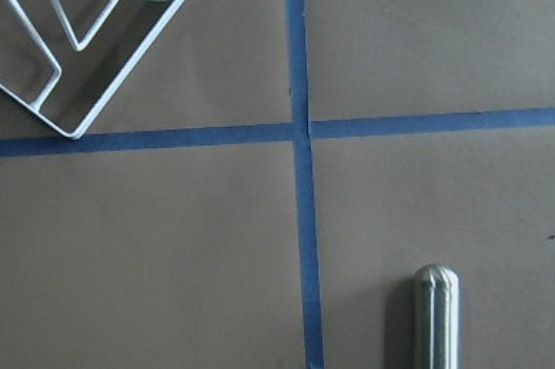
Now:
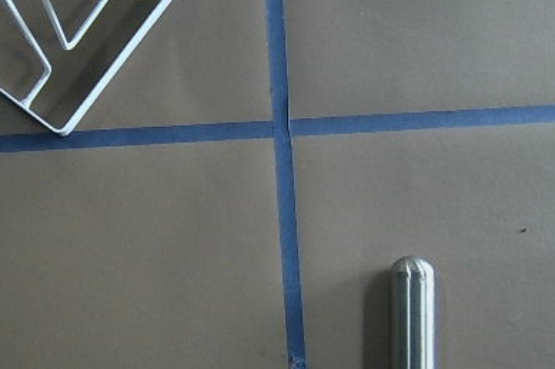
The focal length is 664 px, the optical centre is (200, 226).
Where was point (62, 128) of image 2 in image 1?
[72, 132]
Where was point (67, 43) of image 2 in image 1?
[78, 44]
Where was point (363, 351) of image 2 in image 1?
[383, 361]
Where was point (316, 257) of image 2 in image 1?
[335, 265]
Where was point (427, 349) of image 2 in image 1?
[450, 361]
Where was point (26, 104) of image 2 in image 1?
[35, 107]
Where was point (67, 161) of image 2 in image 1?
[78, 166]
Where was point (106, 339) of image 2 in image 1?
[119, 349]
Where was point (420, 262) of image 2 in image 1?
[444, 271]
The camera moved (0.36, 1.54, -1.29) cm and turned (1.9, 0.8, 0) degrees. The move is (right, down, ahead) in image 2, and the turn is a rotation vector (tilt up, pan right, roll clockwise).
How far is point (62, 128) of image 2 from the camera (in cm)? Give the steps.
Match in image 1: (72, 132)
Lens distortion: small
With the camera's turn undone = (72, 132) rotated by (-1.9, -0.8, 0) degrees = (63, 154)
Parallax in y = 154 - 128 = 26 px
Pixels from centre = 154 - 226 = -72 px
Depth = (focal length * move down - pixels from centre * move ahead) / parallax = (664 * 1.54 - (-72) * (-1.29)) / 26 = (1022.56 - 92.88) / 26 = 929.68 / 26 = 35.8 cm
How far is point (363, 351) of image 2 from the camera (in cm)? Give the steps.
Match in image 1: (383, 361)
Lens distortion: small
With the camera's turn undone = (383, 361) rotated by (-1.9, -0.8, 0) degrees = (374, 384)
Parallax in y = 384 - 351 = 33 px
Pixels from centre = 384 - 226 = 158 px
Depth = (focal length * move down - pixels from centre * move ahead) / parallax = (664 * 1.54 - 158 * (-1.29)) / 33 = (1022.56 - (-203.82)) / 33 = 1226.38 / 33 = 37.2 cm
